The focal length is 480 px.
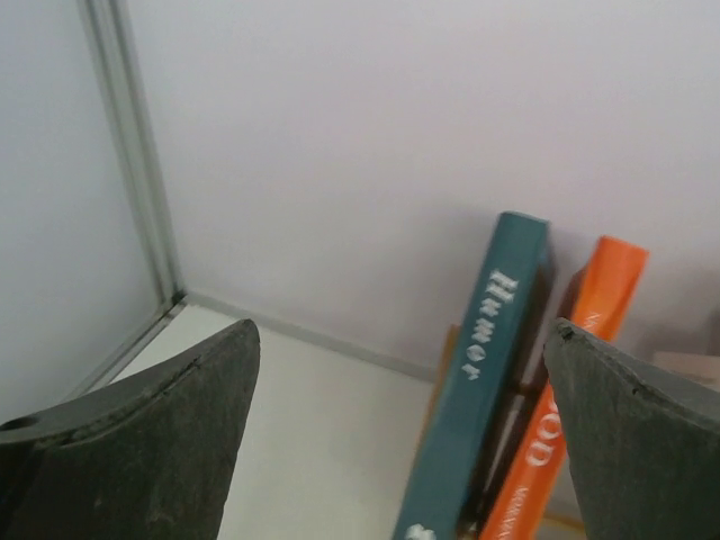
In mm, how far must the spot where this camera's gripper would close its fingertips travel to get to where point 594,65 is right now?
353

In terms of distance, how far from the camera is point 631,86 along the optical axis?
0.382 meters

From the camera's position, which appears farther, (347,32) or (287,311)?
(287,311)

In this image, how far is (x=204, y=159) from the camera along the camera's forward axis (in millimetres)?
601

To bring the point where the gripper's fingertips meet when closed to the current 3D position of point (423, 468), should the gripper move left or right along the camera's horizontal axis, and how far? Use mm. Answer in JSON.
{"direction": "right", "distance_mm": 32}

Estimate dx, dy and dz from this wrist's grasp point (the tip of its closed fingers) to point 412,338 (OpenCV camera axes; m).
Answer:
(0.058, 0.073, 0.497)

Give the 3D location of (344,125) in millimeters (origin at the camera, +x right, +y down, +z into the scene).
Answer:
(-15, -150, 504)

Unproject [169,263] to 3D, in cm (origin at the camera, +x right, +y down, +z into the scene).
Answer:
(-27.5, -0.9, 73.0)

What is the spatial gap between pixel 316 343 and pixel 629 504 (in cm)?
61.4

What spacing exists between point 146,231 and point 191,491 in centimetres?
64.1

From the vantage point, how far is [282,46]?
481mm

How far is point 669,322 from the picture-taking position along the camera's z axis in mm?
494

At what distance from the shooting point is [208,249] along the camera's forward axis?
0.695 meters

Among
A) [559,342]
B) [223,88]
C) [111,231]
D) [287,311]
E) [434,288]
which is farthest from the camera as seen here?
[287,311]

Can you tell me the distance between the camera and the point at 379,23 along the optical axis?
1.415 ft

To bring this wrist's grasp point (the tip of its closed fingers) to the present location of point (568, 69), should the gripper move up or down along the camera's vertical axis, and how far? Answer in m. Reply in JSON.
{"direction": "up", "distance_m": 0.189}

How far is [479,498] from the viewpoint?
13.76 inches

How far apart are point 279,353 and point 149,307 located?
8.83 inches

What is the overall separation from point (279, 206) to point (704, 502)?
1.853 feet

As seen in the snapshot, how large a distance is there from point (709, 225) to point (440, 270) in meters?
0.277

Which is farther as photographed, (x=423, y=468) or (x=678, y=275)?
(x=678, y=275)

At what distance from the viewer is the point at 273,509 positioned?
1.679ft

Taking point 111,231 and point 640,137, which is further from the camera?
point 111,231

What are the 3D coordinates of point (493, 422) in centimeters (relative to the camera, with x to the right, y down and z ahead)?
(9.7, 11.0, 34.1)

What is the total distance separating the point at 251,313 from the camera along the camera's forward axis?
0.730 meters

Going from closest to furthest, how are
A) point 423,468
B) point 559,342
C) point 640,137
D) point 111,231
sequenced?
point 559,342 → point 423,468 → point 640,137 → point 111,231

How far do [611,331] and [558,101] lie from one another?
0.212 meters
